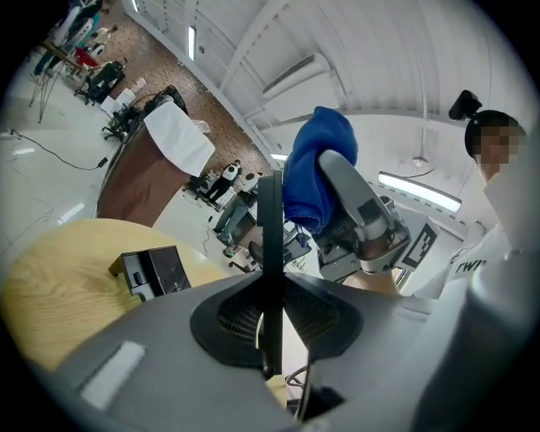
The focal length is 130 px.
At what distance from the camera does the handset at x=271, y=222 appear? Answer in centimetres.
10.3 cm

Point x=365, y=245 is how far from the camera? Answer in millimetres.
122 mm

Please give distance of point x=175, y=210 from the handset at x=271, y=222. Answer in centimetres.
242.9 cm

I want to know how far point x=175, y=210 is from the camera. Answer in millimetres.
1875 mm

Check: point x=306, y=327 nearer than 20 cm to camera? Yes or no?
Yes

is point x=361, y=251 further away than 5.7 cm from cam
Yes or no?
Yes

